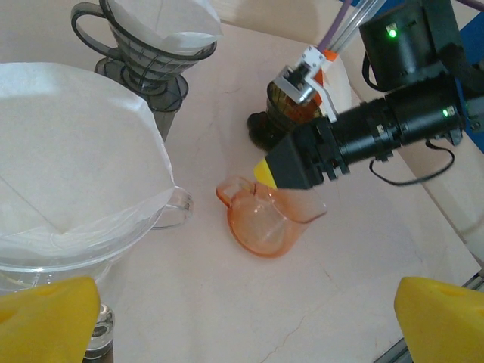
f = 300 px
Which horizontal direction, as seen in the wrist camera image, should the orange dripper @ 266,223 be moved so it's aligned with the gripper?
left
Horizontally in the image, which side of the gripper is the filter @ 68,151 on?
left
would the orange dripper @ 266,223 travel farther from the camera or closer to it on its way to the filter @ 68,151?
closer
